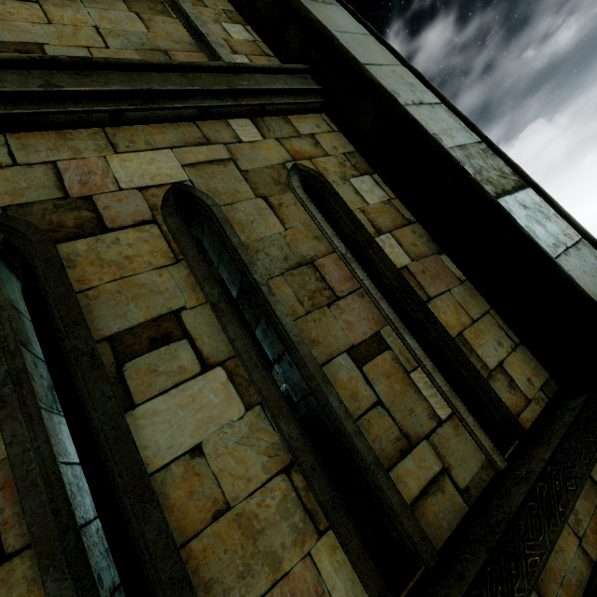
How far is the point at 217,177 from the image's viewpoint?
218 centimetres

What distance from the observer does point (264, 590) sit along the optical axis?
1177 mm

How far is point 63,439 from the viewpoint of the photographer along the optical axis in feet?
4.43

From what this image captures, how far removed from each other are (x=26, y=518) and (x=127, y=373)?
0.57m

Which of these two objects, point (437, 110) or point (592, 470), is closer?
point (592, 470)

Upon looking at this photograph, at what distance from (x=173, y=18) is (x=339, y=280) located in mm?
3329

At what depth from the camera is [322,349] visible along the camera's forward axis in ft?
5.79

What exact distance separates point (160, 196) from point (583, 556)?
3240mm

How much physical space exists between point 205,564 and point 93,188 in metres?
2.03

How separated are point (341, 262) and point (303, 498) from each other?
144cm

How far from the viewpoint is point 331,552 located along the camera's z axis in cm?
130

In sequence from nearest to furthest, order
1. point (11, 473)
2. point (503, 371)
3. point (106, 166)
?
point (11, 473) → point (106, 166) → point (503, 371)

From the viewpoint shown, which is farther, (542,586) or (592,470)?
(592,470)

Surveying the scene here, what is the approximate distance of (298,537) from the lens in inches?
50.9

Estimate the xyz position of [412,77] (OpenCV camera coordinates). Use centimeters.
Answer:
(108, -209, 283)

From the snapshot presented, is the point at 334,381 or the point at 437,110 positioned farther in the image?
the point at 437,110

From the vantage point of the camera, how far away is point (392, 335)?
1.97 m

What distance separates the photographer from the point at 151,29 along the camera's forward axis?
2846 millimetres

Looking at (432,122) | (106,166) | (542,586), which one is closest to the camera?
(542,586)

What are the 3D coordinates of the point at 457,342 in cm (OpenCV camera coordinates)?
(113, 31, 212)

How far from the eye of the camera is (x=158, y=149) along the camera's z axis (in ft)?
6.98

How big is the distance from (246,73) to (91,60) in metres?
1.21

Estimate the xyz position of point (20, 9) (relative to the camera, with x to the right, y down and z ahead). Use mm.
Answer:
(-2241, -2324, 2402)
